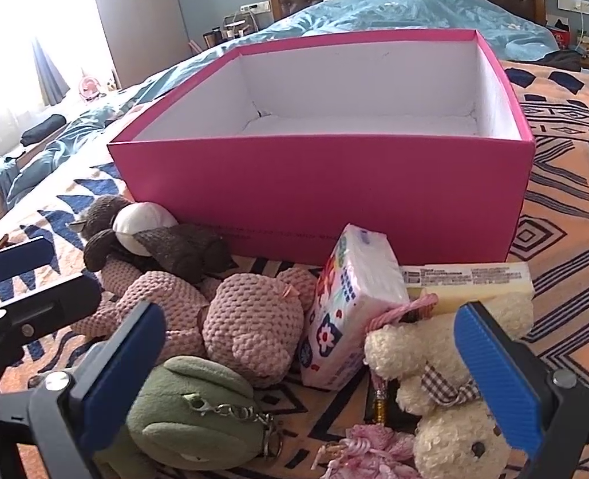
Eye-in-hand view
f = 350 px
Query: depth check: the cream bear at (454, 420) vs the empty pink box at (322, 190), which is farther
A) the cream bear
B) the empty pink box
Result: B
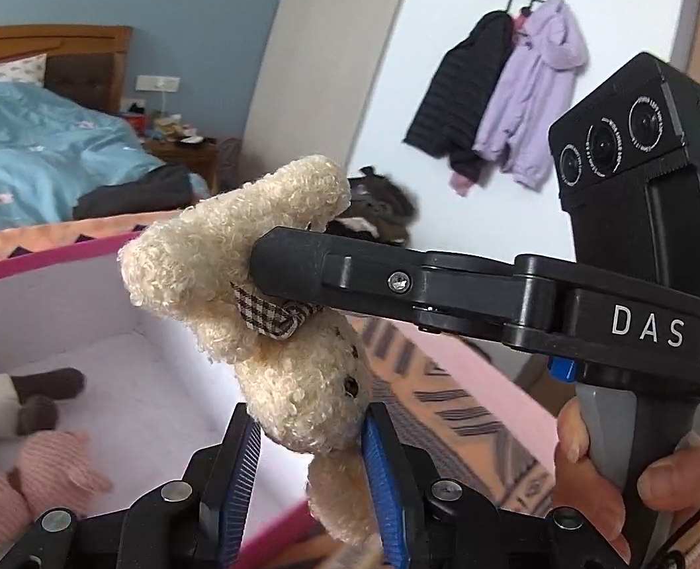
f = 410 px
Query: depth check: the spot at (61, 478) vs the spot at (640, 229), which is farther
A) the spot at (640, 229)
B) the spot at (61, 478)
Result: B
